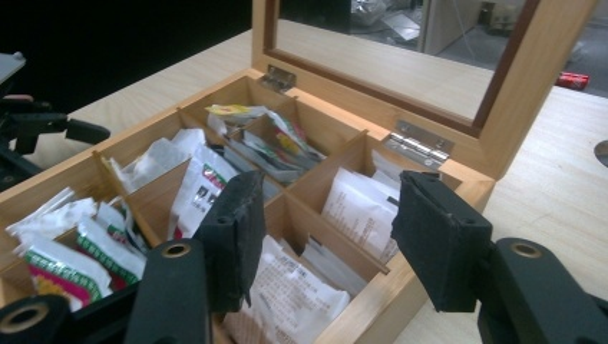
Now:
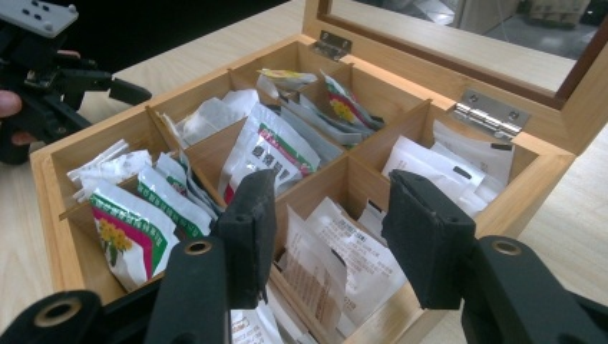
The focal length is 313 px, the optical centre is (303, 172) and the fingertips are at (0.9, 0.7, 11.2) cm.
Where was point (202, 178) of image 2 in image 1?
[143, 225]
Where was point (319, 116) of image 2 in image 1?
[259, 154]
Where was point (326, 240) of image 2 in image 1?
[269, 277]
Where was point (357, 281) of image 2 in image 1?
[298, 318]
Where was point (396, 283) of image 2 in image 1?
[333, 318]
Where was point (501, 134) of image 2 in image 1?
[431, 161]
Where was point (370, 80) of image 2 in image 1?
[313, 113]
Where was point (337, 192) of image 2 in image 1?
[280, 228]
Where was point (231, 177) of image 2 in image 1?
[178, 218]
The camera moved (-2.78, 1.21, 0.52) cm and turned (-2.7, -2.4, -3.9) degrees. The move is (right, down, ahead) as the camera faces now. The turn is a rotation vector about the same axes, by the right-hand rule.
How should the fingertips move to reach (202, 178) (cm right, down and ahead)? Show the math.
Same point in image 1: (143, 225)
Lens distortion: small
Corrected for the turn = (143, 225) rotated by (2.7, 2.4, 3.9) degrees = (157, 199)
Parallax in x = 157 - 202 = -45 px
Pixels from centre = 157 - 303 = -146 px
Depth = (focal length * move right - pixels from centre * move ahead) / parallax = (313 * (-2.78) - (-146) * 0.52) / (-45) = (-870.14 - (-75.92)) / (-45) = -794.22 / (-45) = 17.6 cm
Right of the camera = (x - centre x) * depth / focal length = (202 - 303) * 17.6 / 313 = -5.7 cm
Down from the camera = (y - centre y) * depth / focal length = (178 - 172) * 17.6 / 313 = 0.3 cm
Offset = (right, down, depth) - fingertips = (-5.7, 0.3, 17.6) - (0.9, 0.7, 11.2) = (-6.6, -0.4, 6.4) cm
Would the fingertips close on that exact spot? no
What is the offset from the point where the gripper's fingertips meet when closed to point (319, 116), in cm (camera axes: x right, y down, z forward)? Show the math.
Same point in image 1: (259, 154)
Lens distortion: small
Corrected for the turn = (259, 154) rotated by (2.7, 2.4, 3.9) degrees = (274, 137)
Parallax in x = 274 - 319 = -45 px
Pixels from centre = 274 - 303 = -29 px
Depth = (focal length * move right - pixels from centre * move ahead) / parallax = (313 * (-2.78) - (-29) * 0.52) / (-45) = (-870.14 - (-15.08)) / (-45) = -855.06 / (-45) = 19.0 cm
Right of the camera = (x - centre x) * depth / focal length = (319 - 303) * 19.0 / 313 = 1.0 cm
Down from the camera = (y - centre y) * depth / focal length = (116 - 172) * 19.0 / 313 = -3.4 cm
Offset = (right, down, depth) - fingertips = (1.0, -3.4, 19.0) - (0.9, 0.7, 11.2) = (0.1, -4.1, 7.8) cm
Would the fingertips close on that exact spot? no
